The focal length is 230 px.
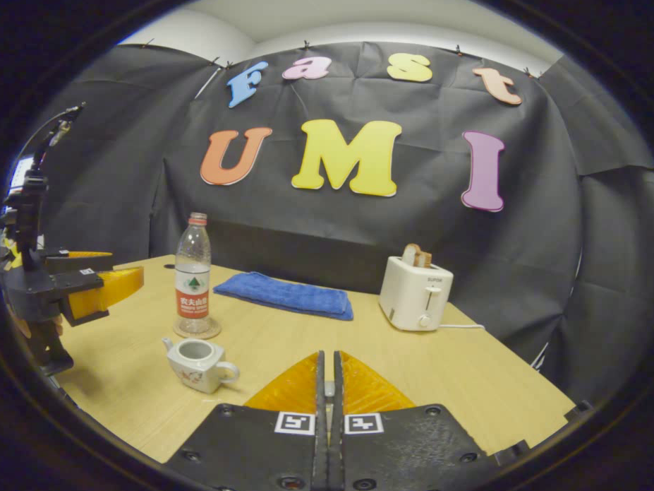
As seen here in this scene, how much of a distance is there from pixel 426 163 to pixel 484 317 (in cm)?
60.3

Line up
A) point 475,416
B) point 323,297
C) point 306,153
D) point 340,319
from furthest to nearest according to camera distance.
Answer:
1. point 306,153
2. point 323,297
3. point 340,319
4. point 475,416

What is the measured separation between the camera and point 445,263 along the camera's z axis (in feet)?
2.184

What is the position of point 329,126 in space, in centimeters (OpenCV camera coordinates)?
(1.0, -49.6, 75.0)

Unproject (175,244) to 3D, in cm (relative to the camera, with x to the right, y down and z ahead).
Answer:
(-68.4, -2.3, 89.5)

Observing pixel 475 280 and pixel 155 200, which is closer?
pixel 475 280

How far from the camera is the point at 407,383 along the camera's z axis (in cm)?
27.8

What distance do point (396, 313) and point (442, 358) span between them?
0.169 m

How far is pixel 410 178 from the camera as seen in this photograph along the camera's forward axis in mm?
682

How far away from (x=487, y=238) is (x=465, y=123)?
45.7 cm

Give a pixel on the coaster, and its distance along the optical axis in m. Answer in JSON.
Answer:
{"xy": [197, 330], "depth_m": 0.345}

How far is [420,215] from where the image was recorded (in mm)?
678

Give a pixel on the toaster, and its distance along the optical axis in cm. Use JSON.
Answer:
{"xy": [415, 292], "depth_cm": 47.6}

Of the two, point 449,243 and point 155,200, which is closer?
point 449,243

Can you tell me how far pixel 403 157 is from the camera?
2.242ft

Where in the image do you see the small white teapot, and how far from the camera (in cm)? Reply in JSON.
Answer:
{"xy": [197, 361], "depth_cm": 19.4}

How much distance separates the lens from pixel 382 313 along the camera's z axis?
594 mm

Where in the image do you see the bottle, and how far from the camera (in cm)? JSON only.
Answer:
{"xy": [192, 282], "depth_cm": 33.0}

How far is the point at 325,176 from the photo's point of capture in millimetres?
767

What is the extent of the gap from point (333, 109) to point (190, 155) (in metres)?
0.634

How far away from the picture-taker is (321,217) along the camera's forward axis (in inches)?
30.34
